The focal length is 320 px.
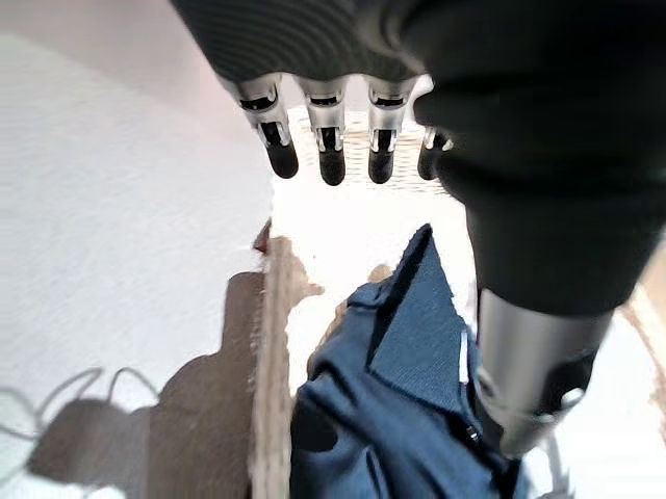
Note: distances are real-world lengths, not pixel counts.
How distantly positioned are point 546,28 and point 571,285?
0.152ft

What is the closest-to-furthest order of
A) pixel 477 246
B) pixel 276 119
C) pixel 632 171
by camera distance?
pixel 632 171 < pixel 477 246 < pixel 276 119

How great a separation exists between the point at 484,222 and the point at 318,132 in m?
0.112

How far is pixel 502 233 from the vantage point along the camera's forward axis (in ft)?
0.217

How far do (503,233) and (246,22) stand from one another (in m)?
0.072

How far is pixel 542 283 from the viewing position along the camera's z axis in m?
0.068

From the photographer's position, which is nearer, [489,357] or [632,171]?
[632,171]

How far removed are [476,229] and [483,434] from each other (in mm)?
93

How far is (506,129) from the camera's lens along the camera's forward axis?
54 mm

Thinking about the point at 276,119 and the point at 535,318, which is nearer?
the point at 535,318

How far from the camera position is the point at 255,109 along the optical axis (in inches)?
4.76

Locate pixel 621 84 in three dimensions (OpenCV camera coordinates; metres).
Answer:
(0.039, -0.026, 0.045)

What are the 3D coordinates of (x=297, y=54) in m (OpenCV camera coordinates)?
(-0.011, -0.052, 0.080)

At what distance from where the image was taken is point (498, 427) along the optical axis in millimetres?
113

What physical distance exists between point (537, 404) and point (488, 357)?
18 mm

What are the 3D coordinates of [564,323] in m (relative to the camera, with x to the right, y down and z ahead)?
(0.050, 0.012, 0.072)

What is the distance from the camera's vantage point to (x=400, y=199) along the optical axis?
0.339m

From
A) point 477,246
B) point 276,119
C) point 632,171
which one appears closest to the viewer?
point 632,171

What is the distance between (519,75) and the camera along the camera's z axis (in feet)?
0.162

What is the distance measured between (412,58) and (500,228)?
0.121ft

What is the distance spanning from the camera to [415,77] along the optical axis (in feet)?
0.297

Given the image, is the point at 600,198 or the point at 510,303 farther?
the point at 510,303

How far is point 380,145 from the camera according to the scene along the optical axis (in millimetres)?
165
